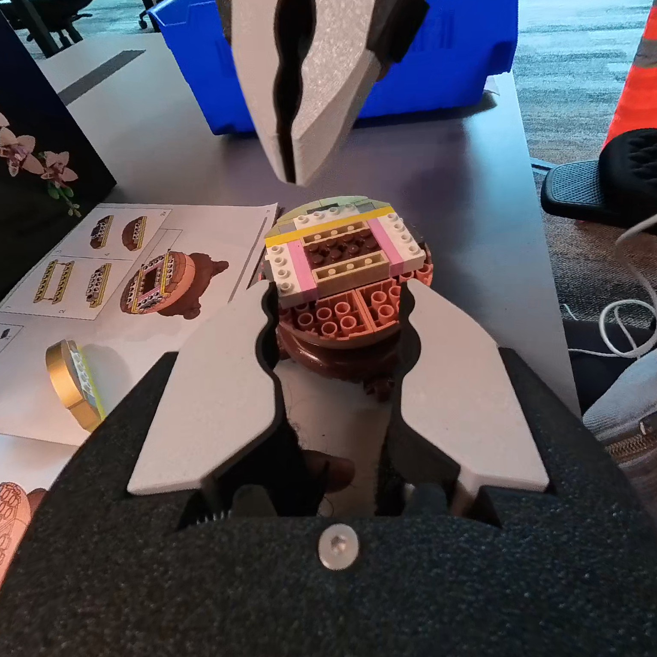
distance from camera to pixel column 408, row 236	15.0 cm
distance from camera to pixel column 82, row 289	25.0 cm
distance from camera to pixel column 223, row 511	7.0 cm
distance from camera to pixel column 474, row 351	8.9 cm
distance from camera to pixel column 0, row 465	17.9 cm
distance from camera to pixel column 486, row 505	6.1 cm
